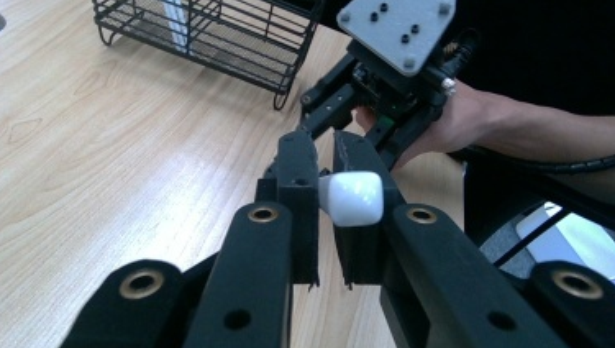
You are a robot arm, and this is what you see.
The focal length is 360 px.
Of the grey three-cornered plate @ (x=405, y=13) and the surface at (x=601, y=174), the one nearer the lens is the grey three-cornered plate @ (x=405, y=13).
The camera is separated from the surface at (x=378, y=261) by 0.09 m.
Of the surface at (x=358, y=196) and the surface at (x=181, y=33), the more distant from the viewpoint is the surface at (x=181, y=33).
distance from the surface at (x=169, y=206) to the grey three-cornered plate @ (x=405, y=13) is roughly 0.21 m
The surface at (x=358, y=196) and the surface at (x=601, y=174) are 0.40 m apart.
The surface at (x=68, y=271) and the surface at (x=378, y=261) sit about 0.23 m from each other.
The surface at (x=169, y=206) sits 0.27 m from the camera.
